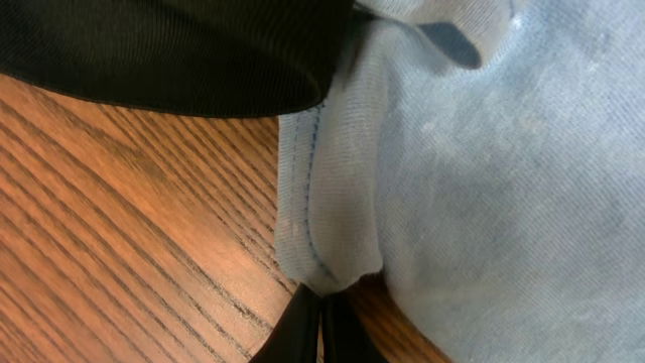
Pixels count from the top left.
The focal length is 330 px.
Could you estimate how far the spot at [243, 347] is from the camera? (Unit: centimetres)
10.4 cm.
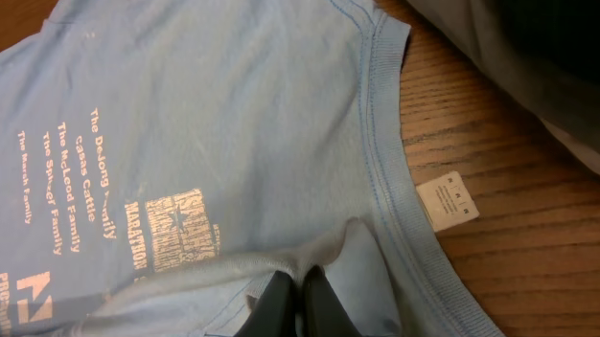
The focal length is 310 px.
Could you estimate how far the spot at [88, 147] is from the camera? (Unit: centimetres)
25.7 cm.
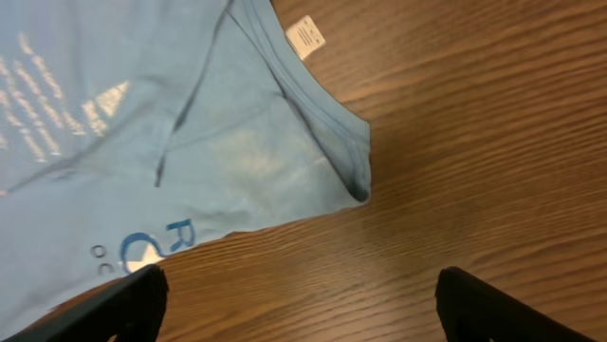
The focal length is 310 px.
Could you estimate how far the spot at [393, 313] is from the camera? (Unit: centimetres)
27.1 cm.
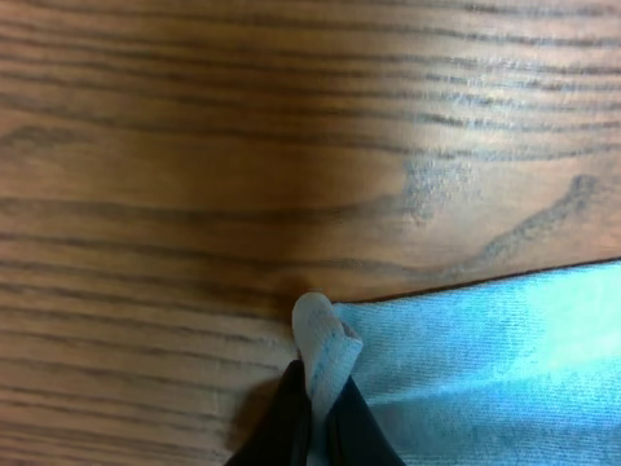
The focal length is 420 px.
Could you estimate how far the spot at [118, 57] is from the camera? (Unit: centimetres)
8.8 cm.
